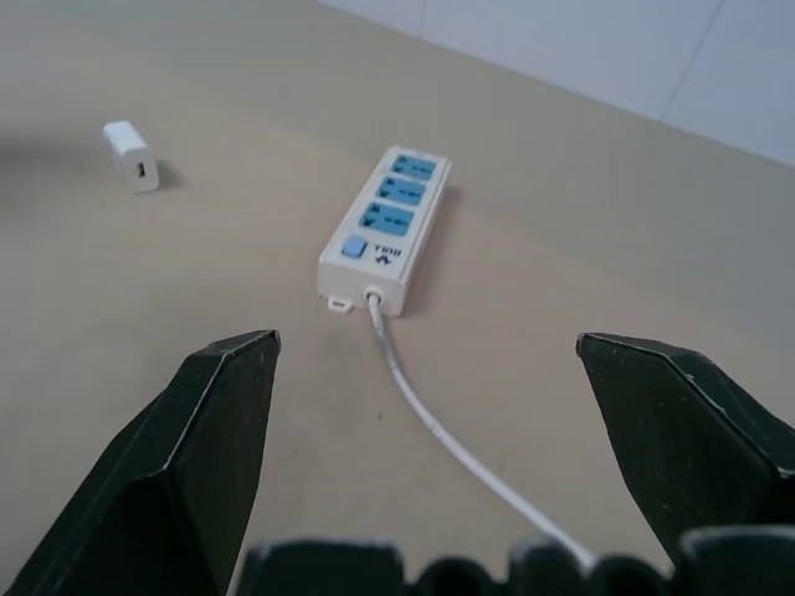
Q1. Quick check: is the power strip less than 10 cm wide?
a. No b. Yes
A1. b

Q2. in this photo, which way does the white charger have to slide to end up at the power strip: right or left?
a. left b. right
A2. b

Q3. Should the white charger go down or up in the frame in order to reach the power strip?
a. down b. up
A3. a

